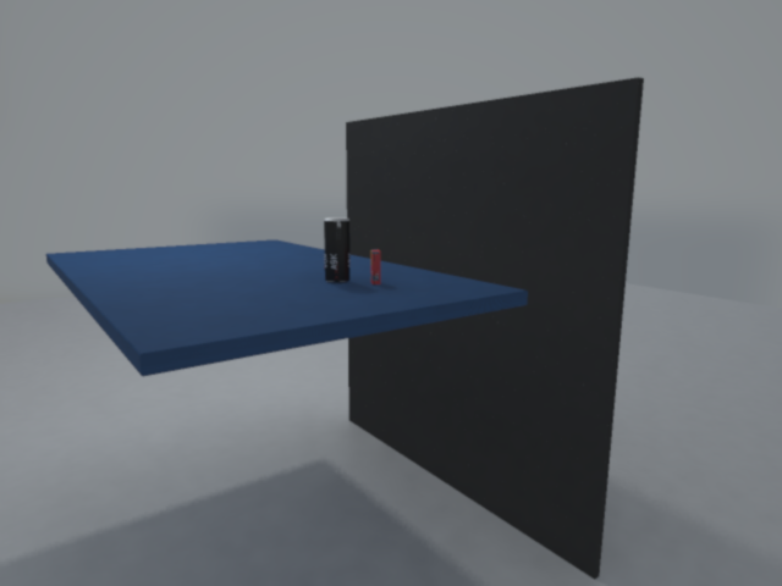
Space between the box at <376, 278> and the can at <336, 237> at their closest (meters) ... 0.04
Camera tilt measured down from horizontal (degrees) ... 11
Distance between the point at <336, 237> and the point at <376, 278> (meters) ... 0.12
